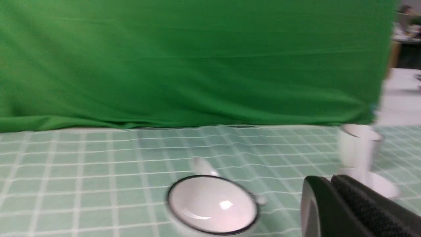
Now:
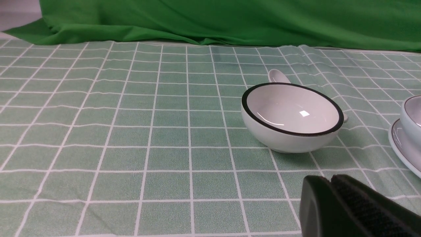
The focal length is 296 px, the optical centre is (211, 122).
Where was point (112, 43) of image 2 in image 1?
[27, 134]
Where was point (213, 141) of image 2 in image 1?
out of view
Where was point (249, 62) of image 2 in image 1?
[172, 145]
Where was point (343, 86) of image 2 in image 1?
[258, 165]
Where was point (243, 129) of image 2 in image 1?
[170, 224]
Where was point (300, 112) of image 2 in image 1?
[222, 205]
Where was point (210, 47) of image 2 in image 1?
[133, 131]
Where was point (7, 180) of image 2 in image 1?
out of view
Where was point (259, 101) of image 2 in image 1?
[182, 197]
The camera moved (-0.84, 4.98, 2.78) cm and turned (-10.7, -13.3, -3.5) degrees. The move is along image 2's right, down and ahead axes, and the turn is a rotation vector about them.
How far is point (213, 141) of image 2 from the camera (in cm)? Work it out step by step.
Match in image 1: out of view, so can't triangulate
Depth by eye ~ 36.8 cm
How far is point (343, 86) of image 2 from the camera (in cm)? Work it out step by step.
Match in image 1: (258, 165)
Lens distortion: small
Without the rotation = (258, 165) rotated by (10.7, 13.3, 3.5) degrees = (331, 115)
Disparity in y = 115 - 86 = 29 px
Pixels from centre = 115 - 122 = -7 px
Depth = (focal length * move down - pixels from centre * move ahead) / disparity = (296 * 4.98 - (-7) * 2.78) / 29 = (1474.08 - (-19.46)) / 29 = 1493.54 / 29 = 51.5 cm
